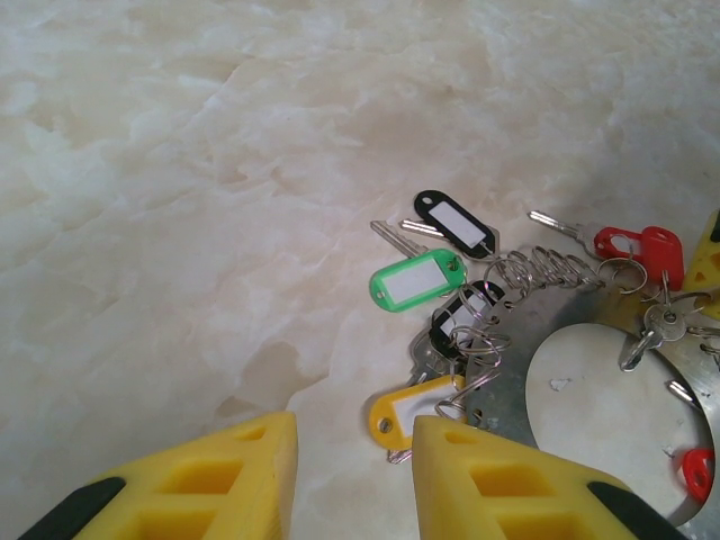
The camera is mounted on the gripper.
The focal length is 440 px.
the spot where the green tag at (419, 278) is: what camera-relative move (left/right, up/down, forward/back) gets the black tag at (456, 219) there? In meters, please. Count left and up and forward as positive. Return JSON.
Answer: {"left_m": 0.023, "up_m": -0.030, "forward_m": -0.021}
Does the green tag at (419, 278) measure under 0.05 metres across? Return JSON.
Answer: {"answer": true}
